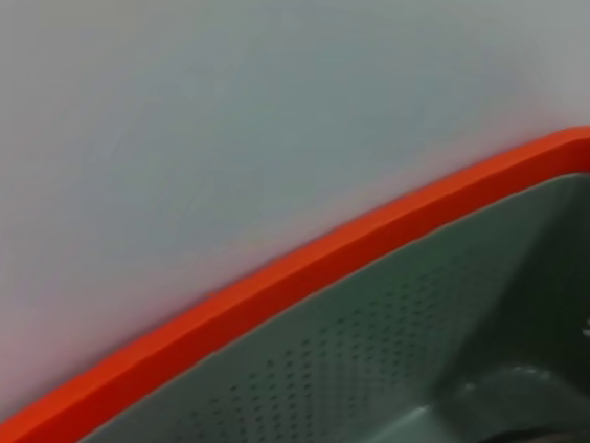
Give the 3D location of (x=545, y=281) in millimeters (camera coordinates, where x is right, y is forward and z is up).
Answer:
(148, 385, -35)

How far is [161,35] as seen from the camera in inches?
7.66

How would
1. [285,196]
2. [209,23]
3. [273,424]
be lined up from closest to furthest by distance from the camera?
[209,23] → [285,196] → [273,424]

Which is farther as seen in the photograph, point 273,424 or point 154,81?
point 273,424

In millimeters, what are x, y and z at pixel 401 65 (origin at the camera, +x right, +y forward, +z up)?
(42, 252, 61)

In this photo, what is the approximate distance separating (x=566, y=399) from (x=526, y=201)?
16.2 cm

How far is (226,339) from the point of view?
264mm

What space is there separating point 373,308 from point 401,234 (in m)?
0.047

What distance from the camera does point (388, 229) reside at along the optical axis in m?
0.286

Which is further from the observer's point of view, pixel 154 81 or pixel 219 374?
pixel 219 374

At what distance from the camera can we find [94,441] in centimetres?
25.3

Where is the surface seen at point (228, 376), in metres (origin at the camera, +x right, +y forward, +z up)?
(-0.029, 0.281, -0.068)

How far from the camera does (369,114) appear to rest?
25.9cm

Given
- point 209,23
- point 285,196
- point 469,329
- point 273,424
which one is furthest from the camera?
point 469,329

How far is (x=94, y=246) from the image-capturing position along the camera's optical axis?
0.224m

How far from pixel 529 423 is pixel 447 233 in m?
0.173

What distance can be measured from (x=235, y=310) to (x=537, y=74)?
0.182 metres

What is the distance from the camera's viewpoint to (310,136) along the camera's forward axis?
24.8cm

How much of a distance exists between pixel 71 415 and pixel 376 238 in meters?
0.143

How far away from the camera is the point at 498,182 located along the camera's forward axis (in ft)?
1.023

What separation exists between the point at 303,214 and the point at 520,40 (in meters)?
0.123

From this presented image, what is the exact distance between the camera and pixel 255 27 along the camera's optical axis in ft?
0.673

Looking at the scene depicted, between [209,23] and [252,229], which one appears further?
[252,229]
